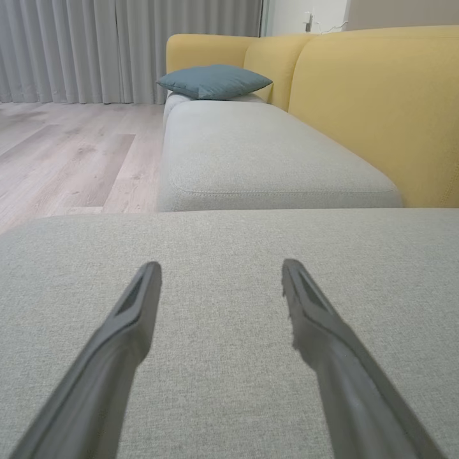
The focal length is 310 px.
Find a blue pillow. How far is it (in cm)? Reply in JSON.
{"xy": [218, 81], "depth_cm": 159.0}
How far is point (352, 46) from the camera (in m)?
1.027
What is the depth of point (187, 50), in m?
2.523
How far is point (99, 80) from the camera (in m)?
3.282
